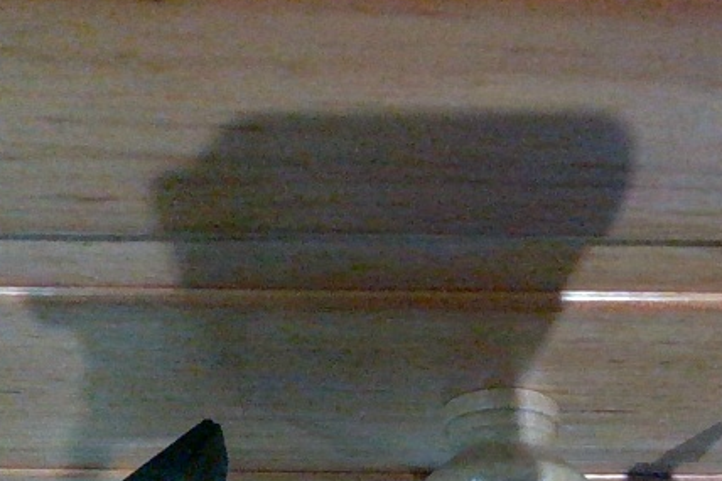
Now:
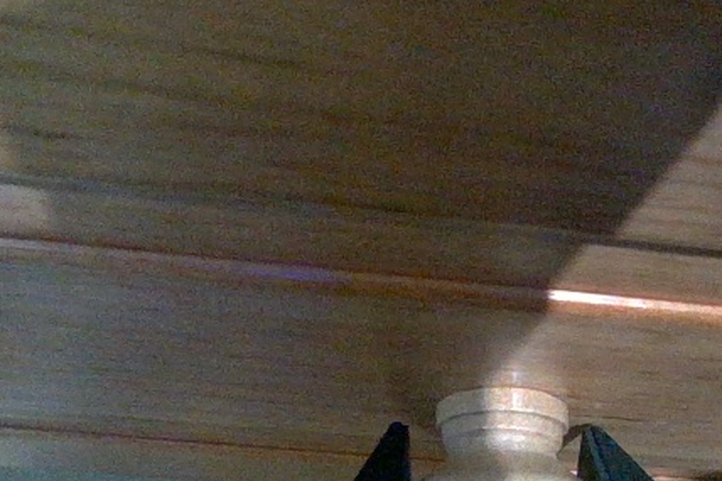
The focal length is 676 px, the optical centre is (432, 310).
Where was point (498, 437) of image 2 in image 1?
moved
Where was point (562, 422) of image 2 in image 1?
moved
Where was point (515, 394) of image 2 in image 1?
moved
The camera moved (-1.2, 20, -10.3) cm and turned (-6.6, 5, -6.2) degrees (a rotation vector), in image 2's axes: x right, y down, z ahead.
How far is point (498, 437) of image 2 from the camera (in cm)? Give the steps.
Match in image 1: it moved, so can't triangulate
Estimated depth ~ 8.4 cm
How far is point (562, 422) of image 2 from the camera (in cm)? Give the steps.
Match in image 1: it moved, so can't triangulate
Estimated depth ~ 9.0 cm
